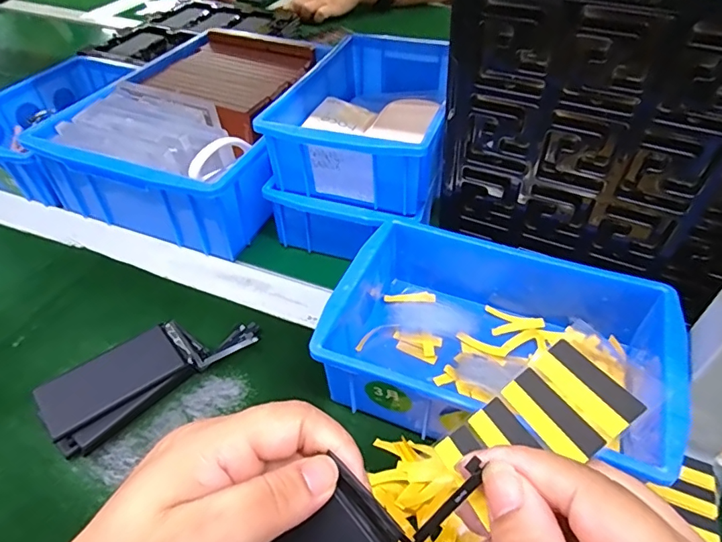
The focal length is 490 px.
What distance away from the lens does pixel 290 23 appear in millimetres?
799

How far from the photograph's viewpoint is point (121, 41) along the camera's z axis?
73.4 cm

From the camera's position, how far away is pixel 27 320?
0.37 meters

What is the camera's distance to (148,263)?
42.2 centimetres

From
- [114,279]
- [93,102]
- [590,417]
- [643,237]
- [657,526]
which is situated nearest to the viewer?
[657,526]

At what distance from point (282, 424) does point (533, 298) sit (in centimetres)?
25.1

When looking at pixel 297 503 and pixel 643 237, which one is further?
pixel 643 237

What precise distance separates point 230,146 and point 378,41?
0.591 feet

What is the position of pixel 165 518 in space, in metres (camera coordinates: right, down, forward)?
(-0.059, 0.075, 0.149)

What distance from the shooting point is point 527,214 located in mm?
340

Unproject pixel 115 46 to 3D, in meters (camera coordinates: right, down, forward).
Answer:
(-0.362, -0.330, 0.721)

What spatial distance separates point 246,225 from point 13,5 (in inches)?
34.99

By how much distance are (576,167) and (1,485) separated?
1.267 feet

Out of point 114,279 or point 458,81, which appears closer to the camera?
point 458,81

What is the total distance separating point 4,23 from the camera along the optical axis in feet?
3.35

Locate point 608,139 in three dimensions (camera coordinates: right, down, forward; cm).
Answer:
(13.6, -7.2, 26.9)

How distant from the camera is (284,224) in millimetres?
424

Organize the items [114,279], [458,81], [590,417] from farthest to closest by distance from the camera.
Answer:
[114,279]
[458,81]
[590,417]

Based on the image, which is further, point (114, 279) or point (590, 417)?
point (114, 279)

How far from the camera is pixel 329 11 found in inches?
32.88

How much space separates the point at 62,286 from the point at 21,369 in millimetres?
79

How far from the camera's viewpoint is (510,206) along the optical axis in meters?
0.34

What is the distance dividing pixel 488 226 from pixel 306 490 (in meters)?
0.24
